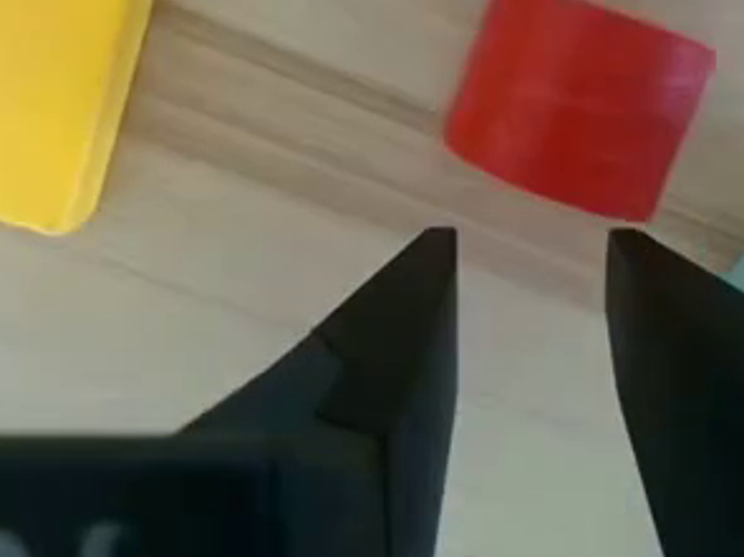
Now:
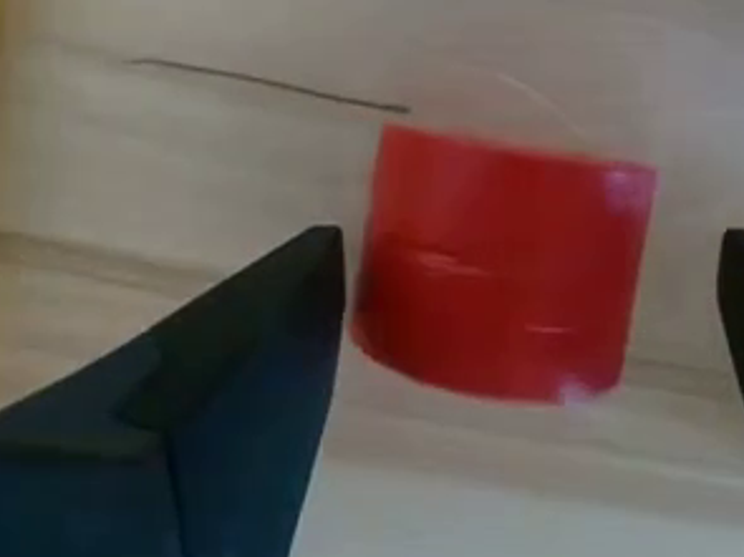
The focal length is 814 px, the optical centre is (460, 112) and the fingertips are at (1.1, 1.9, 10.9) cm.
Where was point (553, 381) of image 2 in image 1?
[607, 201]
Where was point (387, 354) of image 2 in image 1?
[481, 158]
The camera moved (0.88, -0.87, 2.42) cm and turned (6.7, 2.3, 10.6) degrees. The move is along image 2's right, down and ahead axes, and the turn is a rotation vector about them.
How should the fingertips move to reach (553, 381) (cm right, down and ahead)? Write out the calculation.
Same point in image 1: (607, 201)
Lens distortion: small
Corrected for the turn = (607, 201) rotated by (-6.7, -2.3, -10.6) degrees = (599, 271)
Disparity in y = 271 - 381 = -110 px
Pixels from centre = 271 - 112 = 159 px
Depth = (focal length · move down - pixels from centre · move ahead) / disparity = (814 · (-0.87) - 159 · 2.42) / (-110) = (-708.18 - 384.78) / (-110) = -1092.96 / (-110) = 9.9 cm
Right of the camera = (x - centre x) · depth / focal length = (553 - 460) · 9.9 / 814 = 1.1 cm
Down from the camera = (y - centre y) · depth / focal length = (381 - 112) · 9.9 / 814 = 3.3 cm
From the fingertips = (right, down, depth) - fingertips = (1.1, 3.3, 9.9) - (1.1, 1.9, 10.9) = (0.0, 1.4, -1.0) cm
Would the fingertips close on that exact spot? yes
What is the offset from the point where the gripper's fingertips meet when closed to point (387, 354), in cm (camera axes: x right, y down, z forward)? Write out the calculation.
Same point in image 1: (481, 158)
Lens distortion: small
Corrected for the turn = (481, 158) rotated by (-6.7, -2.3, -10.6) degrees = (466, 252)
Disparity in y = 252 - 354 = -102 px
Pixels from centre = 252 - 112 = 140 px
Depth = (focal length · move down - pixels from centre · move ahead) / disparity = (814 · (-0.87) - 140 · 2.42) / (-102) = (-708.18 - 338.8) / (-102) = -1046.98 / (-102) = 10.3 cm
Right of the camera = (x - centre x) · depth / focal length = (387 - 460) · 10.3 / 814 = -0.9 cm
Down from the camera = (y - centre y) · depth / focal length = (354 - 112) · 10.3 / 814 = 3.1 cm
From the fingertips = (right, down, depth) - fingertips = (-0.9, 3.1, 10.3) - (1.1, 1.9, 10.9) = (-2.0, 1.2, -0.6) cm
Would the fingertips close on that exact spot? yes
